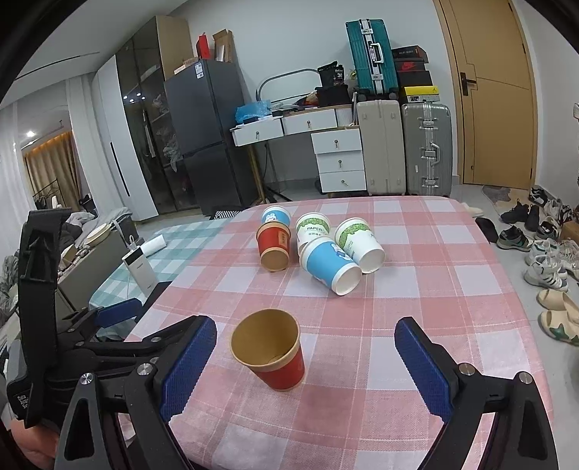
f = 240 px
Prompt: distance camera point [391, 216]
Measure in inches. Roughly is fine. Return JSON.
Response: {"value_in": 22}

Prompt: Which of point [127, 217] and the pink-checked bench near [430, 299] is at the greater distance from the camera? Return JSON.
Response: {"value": "point [127, 217]"}

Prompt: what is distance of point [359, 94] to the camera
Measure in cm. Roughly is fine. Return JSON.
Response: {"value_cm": 153}

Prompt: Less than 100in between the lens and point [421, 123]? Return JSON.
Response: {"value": true}

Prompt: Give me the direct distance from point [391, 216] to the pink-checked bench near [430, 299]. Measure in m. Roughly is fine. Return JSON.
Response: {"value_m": 0.30}

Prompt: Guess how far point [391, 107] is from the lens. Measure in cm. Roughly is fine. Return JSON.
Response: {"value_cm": 143}

